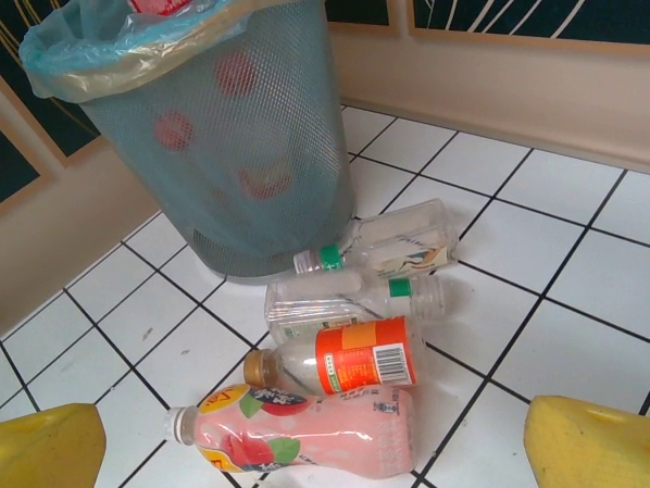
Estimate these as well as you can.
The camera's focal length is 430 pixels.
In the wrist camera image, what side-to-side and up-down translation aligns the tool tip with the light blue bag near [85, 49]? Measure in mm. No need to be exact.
left by 147 millimetres; up by 75 millimetres
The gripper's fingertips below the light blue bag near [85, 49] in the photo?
yes
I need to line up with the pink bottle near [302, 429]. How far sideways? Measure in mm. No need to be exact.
left by 2 millimetres
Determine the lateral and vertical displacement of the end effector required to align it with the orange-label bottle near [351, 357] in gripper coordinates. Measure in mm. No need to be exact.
right by 37 millimetres; down by 146 millimetres
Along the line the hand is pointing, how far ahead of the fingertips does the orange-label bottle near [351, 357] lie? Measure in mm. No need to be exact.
~206 millimetres
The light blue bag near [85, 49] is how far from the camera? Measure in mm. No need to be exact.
~282 millimetres
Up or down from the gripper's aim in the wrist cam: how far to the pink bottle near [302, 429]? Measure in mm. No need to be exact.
down by 173 millimetres
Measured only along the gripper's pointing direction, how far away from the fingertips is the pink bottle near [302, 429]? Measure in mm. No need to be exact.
~157 millimetres
